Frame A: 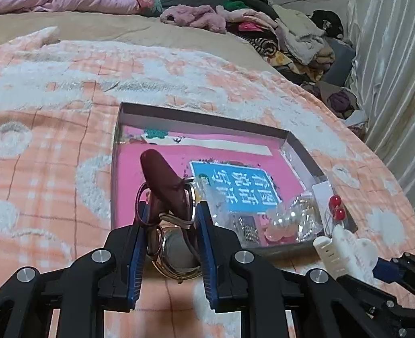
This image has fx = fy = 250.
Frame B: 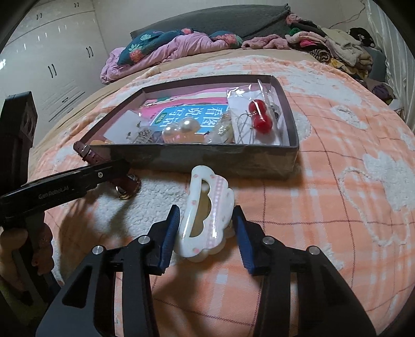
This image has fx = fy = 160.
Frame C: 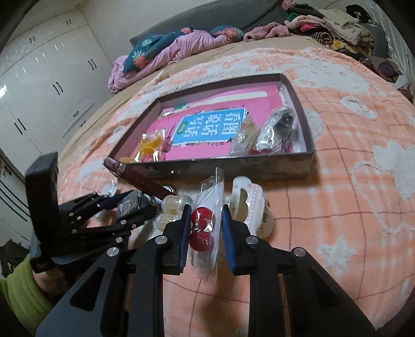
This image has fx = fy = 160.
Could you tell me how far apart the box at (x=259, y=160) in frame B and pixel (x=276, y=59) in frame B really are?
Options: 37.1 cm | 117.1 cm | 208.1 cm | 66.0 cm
66.0 cm
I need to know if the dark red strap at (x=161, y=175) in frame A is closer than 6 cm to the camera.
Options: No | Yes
No
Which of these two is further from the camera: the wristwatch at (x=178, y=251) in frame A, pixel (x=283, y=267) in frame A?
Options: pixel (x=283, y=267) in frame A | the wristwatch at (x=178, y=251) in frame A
pixel (x=283, y=267) in frame A
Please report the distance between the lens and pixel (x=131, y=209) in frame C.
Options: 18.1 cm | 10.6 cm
18.1 cm
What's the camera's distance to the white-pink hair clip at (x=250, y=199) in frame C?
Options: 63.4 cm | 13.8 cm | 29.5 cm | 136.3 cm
13.8 cm
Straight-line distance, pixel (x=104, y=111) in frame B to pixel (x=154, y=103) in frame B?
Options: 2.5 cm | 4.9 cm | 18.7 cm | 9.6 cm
18.7 cm
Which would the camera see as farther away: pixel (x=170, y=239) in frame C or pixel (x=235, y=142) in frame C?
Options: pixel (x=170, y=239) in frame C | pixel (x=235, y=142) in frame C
pixel (x=235, y=142) in frame C
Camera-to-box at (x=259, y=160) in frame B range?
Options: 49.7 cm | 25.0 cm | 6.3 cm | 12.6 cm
12.6 cm
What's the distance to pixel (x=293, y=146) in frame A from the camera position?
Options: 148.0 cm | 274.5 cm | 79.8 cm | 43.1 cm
43.1 cm
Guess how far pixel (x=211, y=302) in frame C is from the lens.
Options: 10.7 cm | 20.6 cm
10.7 cm
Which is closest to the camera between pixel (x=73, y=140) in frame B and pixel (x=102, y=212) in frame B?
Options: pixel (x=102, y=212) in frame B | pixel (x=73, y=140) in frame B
pixel (x=102, y=212) in frame B
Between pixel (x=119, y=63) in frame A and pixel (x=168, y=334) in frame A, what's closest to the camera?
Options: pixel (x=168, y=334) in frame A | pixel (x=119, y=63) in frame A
pixel (x=168, y=334) in frame A
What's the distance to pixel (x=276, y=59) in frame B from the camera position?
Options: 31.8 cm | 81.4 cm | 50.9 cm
50.9 cm
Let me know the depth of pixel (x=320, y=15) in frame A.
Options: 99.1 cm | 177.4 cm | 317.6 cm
177.4 cm
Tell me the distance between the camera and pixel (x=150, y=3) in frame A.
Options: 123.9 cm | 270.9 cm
123.9 cm
